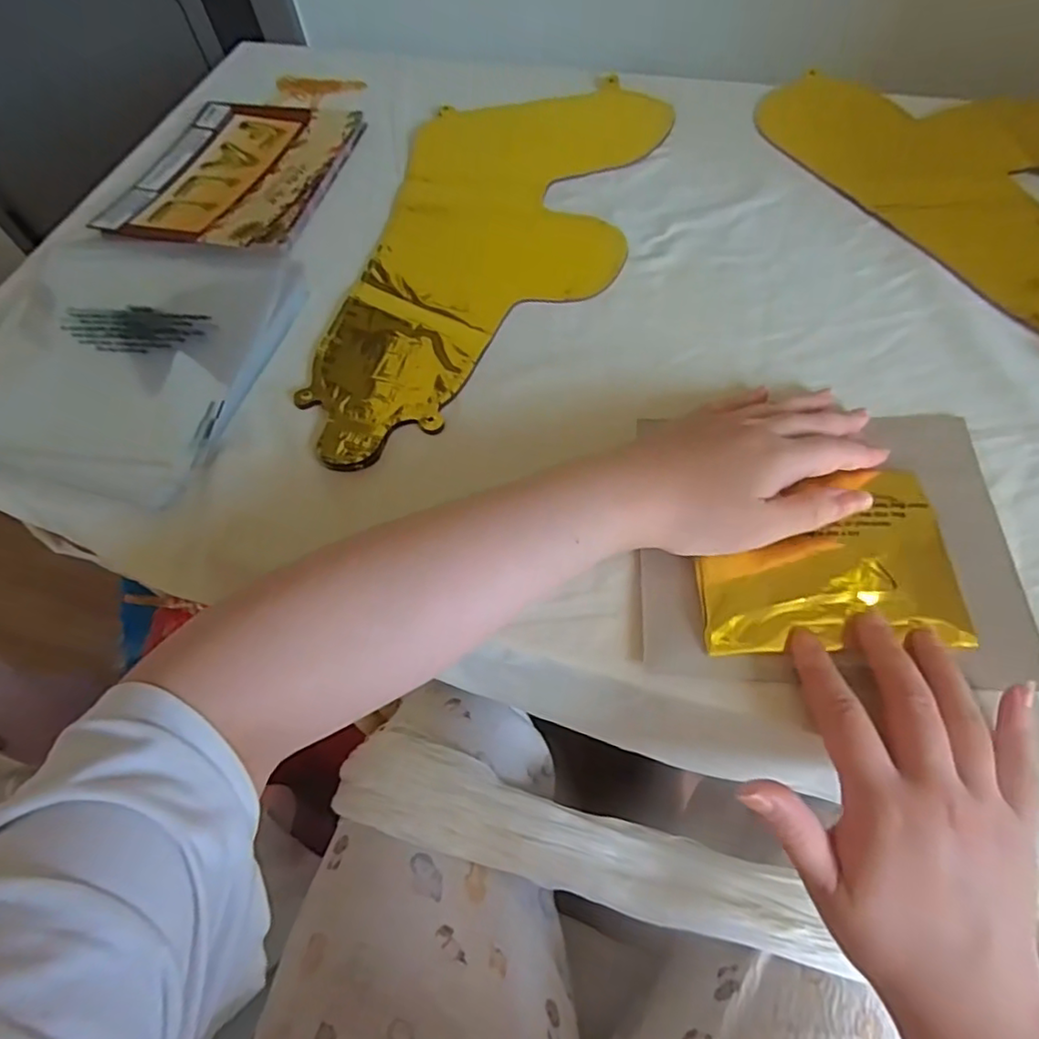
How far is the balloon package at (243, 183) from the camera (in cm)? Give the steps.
Edge pixels: (90, 227), (362, 115)
Real span ≈ 25.8 cm
Span in pixels = √((362 − 90)² + (227 − 115)²) = 294 px
Focal length ≈ 620 px
Distance = focal length × real span ÷ span in pixels = 620 × 25.8 ÷ 294 = 54.4 cm
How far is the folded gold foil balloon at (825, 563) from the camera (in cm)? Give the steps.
Edge pixels: (694, 569), (951, 561)
Real span ≈ 13.8 cm
Span in pixels = √((951 − 694)² + (569 − 561)²) = 257 px
Distance = focal length × real span ÷ span in pixels = 620 × 13.8 ÷ 257 = 33.3 cm
